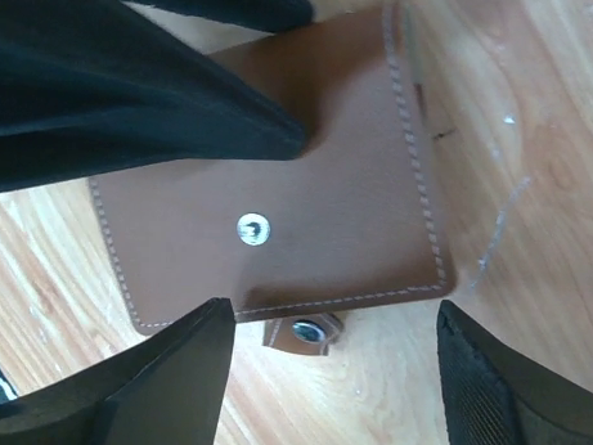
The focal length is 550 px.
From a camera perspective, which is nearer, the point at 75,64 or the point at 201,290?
the point at 75,64

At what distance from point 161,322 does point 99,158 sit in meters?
0.06

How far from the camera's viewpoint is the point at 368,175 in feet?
0.44

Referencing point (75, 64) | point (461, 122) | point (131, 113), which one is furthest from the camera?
point (461, 122)

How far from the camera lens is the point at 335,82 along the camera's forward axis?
0.14m

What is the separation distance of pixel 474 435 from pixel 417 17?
3.95 inches

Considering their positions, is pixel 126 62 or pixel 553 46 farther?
pixel 553 46

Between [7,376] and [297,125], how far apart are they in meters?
0.22

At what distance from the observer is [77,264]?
0.23 m

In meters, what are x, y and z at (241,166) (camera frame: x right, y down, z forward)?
(-0.014, -0.015, 0.148)

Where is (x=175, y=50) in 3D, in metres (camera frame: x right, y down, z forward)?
(-0.022, -0.031, 0.104)

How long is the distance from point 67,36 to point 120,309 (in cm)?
15.4

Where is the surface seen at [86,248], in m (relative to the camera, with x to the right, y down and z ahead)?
(-0.080, 0.010, 0.222)

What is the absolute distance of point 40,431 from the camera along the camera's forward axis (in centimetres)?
6.3

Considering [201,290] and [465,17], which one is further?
[201,290]

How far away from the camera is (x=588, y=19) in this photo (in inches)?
4.78

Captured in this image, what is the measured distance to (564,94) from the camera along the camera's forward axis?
128mm

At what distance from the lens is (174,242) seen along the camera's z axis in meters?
0.16

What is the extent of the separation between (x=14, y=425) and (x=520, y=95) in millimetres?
123

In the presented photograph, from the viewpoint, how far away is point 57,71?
0.337 feet

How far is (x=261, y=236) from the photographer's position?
15.0 centimetres

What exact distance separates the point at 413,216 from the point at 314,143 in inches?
1.21

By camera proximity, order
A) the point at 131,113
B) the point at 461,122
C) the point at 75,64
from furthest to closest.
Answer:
the point at 461,122 > the point at 131,113 > the point at 75,64
